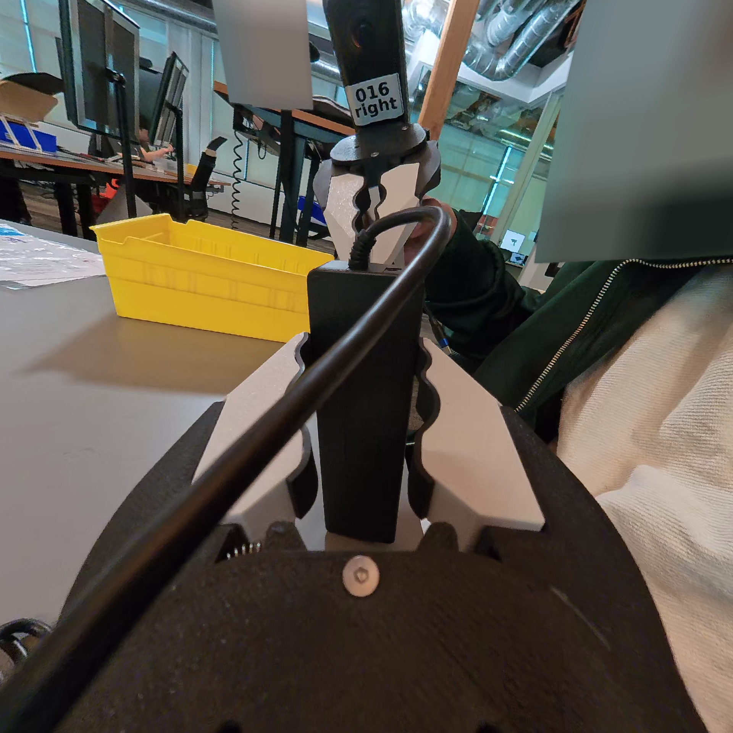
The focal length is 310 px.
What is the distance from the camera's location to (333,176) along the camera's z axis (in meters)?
0.225

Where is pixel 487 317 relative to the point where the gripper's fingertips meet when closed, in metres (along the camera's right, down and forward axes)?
(0.136, -0.041, 0.192)

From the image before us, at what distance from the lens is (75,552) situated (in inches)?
6.30

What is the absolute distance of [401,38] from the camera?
193mm

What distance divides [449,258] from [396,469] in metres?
0.229

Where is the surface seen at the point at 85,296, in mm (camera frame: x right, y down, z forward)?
(-369, -91, 403)

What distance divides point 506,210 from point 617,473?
14.119 ft

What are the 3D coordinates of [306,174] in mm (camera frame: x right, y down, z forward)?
(-928, -2968, 4749)

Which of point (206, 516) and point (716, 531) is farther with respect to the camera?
point (716, 531)

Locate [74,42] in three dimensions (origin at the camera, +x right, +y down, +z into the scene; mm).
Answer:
(-754, -835, 794)

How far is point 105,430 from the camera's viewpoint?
0.231m

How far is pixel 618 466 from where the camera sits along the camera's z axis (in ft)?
0.748

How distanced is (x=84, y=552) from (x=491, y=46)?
453.3cm

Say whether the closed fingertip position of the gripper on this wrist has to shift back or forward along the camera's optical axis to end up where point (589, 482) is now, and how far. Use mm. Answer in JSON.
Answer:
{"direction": "forward", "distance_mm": 80}

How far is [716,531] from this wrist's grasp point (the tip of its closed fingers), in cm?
21.1

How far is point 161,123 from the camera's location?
1212 mm

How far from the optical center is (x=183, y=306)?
0.382 meters

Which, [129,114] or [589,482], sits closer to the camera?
[589,482]

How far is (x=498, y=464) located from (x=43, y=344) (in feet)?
1.354

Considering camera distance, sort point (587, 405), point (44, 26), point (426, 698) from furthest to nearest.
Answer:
point (44, 26)
point (587, 405)
point (426, 698)

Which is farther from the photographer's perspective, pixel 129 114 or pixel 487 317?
pixel 129 114

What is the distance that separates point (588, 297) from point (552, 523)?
11.06 inches

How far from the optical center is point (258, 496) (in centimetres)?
6.6

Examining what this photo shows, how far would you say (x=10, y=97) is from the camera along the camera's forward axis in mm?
1667

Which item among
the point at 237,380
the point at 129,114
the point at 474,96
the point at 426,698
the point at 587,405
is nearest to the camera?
the point at 426,698

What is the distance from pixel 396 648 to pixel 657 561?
22.2 centimetres

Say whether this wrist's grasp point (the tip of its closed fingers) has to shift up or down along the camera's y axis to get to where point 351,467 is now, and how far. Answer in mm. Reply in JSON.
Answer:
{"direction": "down", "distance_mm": 67}
